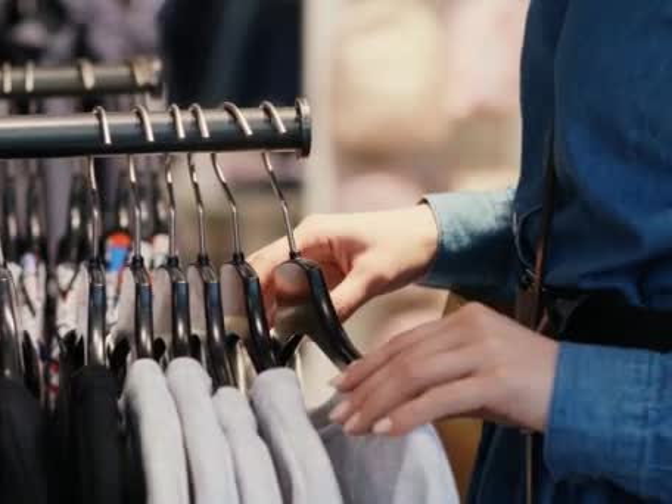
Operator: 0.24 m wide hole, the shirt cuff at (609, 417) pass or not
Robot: Yes
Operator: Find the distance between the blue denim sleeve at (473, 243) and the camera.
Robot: About 1.57 m
